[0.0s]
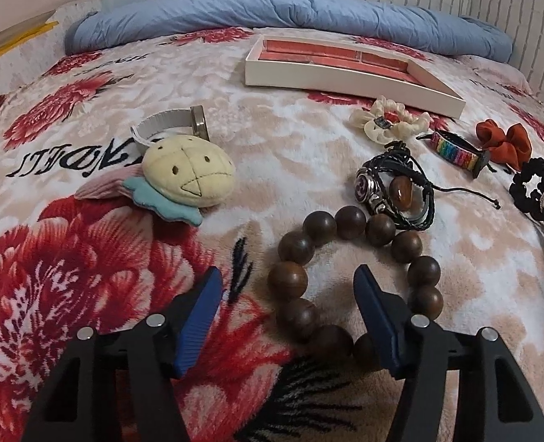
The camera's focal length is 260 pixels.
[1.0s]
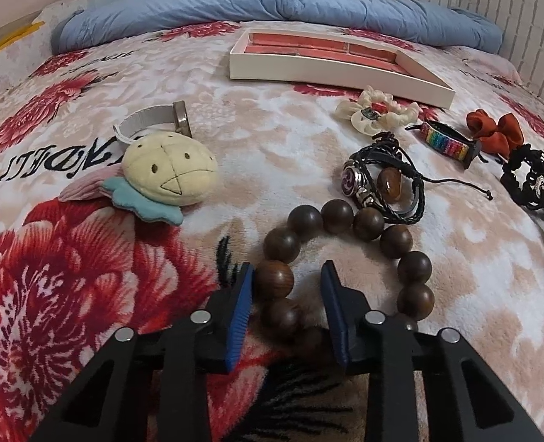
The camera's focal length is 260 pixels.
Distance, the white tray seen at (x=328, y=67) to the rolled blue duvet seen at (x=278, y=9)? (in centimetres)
roughly 66.0 cm
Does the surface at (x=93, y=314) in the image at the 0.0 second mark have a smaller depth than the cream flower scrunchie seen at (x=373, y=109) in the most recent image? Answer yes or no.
yes
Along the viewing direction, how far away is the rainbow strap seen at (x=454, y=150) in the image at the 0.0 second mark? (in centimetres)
roughly 20.6 cm
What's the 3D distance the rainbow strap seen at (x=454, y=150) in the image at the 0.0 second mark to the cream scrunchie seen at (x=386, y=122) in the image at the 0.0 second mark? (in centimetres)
roughly 7.9 cm
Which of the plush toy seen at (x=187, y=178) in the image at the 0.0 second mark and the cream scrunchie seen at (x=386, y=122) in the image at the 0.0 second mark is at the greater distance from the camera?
the cream scrunchie
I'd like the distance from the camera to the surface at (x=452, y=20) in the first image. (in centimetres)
roughly 62.4 cm
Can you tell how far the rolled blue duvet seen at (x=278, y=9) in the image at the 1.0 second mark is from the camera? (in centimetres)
roughly 65.7 cm
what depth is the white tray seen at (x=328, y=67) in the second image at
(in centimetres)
roughly 27.0 cm
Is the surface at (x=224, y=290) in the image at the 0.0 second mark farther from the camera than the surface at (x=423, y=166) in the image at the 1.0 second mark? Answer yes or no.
no
